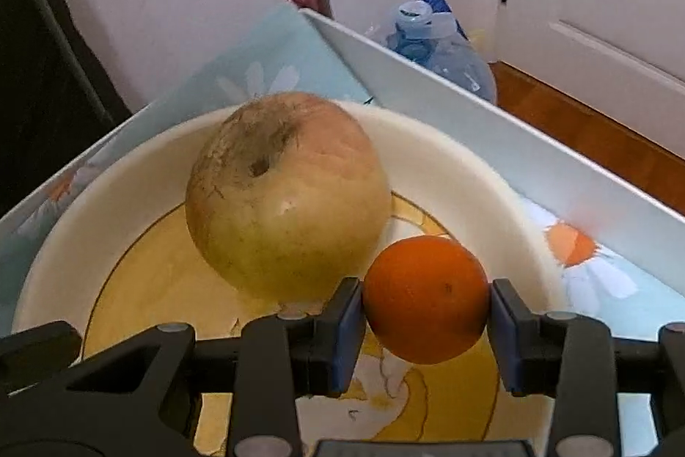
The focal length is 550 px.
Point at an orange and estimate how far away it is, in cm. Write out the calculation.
Location: (424, 292)
Endpoints: (414, 236), (439, 362)
Span in pixels = sqrt((439 - 414)^2 + (362 - 236)^2) = 128 px
Real span: about 3.1 cm
Depth = focal length * real span / span in pixels = 550 * 3.1 / 128 = 13.3 cm
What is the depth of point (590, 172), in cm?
19.9
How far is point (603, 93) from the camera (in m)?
1.270
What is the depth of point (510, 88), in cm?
138.3
